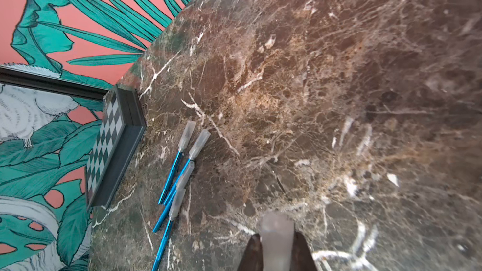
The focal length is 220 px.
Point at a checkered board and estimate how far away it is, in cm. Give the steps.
Pixel: (108, 150)
Edge pixels: (99, 206), (131, 88)
Apparent size = sqrt((131 - 99)^2 + (206 - 88)^2) = 122 px
Real size ≈ 26.2 cm
Distance = focal length * real size / apparent size = 220 * 26.2 / 122 = 47.2 cm
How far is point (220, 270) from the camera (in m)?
0.25
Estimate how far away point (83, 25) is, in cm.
46.3
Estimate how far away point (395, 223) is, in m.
0.15
